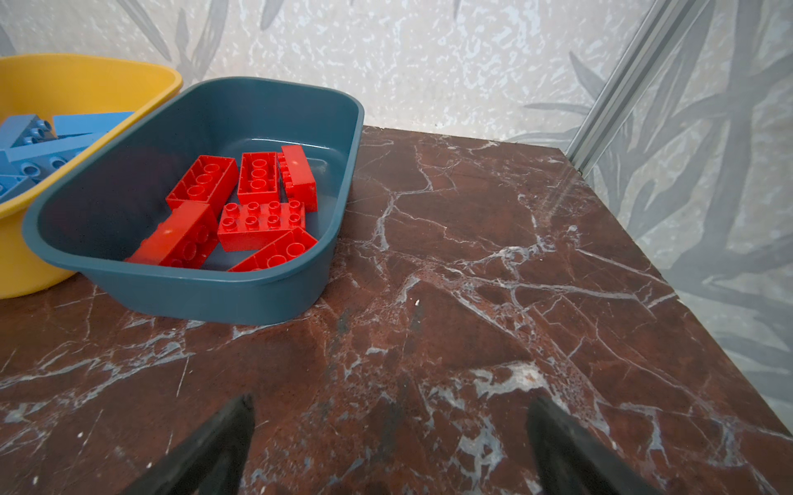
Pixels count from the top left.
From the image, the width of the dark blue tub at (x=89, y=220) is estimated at 16 centimeters.
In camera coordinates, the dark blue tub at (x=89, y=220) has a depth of 17 centimeters.
